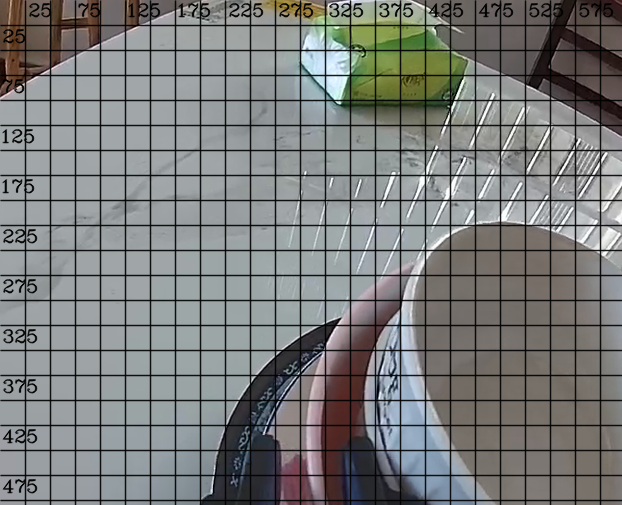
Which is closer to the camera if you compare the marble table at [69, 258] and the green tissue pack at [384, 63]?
the marble table

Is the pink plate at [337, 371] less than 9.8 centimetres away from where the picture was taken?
no

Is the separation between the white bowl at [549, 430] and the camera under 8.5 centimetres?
no

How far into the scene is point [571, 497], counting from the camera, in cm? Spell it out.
thirteen centimetres

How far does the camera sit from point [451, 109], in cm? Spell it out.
fifty centimetres

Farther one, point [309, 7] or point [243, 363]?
point [309, 7]

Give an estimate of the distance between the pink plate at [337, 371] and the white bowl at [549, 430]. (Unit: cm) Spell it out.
eight centimetres

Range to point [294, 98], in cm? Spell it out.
forty-four centimetres

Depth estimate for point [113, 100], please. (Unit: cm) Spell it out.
thirty-nine centimetres

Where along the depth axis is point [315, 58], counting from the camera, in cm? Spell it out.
forty-seven centimetres

